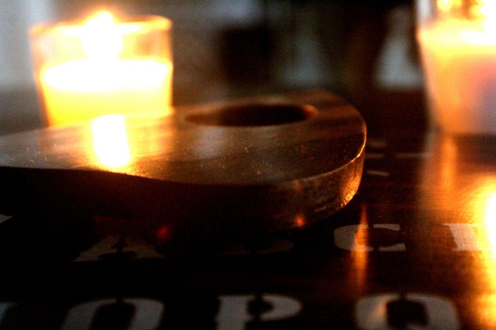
What depth would a depth sensor at the camera report for the glass candle holder at (102, 67)? Reply in plain English.
Approximately 314 mm.
Would you say the candle flame at (102, 37) or the planchette hole is farther from the camera? Reply in plain English.
the candle flame
Pick the farther one: the candle wax at (105, 88) or the point at (68, 213). Reply in plain English.
The candle wax at (105, 88) is the more distant one.
The candle flame at (102, 37) from the planchette hole at (253, 115), distance? Reply in plain English.
It comes to 76 mm.
Give me the depth of the point at (290, 62). Reply in plain English.
419 mm or so.
please estimate depth for the point at (57, 38)
Reply in plain English.
The camera is 316 mm from the point at (57, 38).
What is the depth value of the point at (397, 78)? Reply in plain English.
Close to 409 mm.
Any idea how far the candle wax at (105, 88) is from the glass candle holder at (102, 67)? Reply in plain English.
That's roughly 8 mm.
